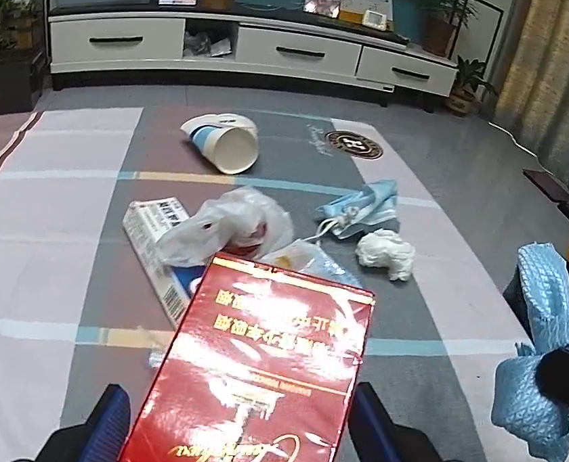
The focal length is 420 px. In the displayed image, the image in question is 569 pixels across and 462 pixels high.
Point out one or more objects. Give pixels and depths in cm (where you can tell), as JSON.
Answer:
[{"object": "blue mask", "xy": [363, 207], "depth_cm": 37.7}, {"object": "red box", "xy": [255, 400], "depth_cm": 10.5}, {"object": "tipped paper cup", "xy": [227, 143], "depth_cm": 42.8}, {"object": "white carton", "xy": [152, 233]}, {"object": "clear plastic bag", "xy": [234, 224]}, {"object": "white tissue wad", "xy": [383, 254], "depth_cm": 34.7}]

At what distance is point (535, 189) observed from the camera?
1.806 meters

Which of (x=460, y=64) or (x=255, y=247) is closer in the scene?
(x=255, y=247)

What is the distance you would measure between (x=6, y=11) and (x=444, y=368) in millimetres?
2098

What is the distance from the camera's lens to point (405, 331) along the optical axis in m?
0.314

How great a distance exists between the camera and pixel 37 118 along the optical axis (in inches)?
19.39

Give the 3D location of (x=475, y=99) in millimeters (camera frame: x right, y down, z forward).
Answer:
(1289, -906, 2497)

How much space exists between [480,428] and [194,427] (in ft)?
0.802

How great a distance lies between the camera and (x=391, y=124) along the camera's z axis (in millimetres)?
1935

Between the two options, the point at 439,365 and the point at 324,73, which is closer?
the point at 439,365

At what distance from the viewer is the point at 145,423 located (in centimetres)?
9.9

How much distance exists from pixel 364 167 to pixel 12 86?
1.557 m

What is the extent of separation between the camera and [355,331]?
4.75 inches

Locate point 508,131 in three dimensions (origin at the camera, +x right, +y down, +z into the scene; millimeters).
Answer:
(1479, -691, 2416)

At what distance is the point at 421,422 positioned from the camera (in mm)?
251

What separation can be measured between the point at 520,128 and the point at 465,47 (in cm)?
60.5

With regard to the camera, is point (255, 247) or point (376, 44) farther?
point (376, 44)

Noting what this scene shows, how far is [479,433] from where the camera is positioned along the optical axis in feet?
0.820
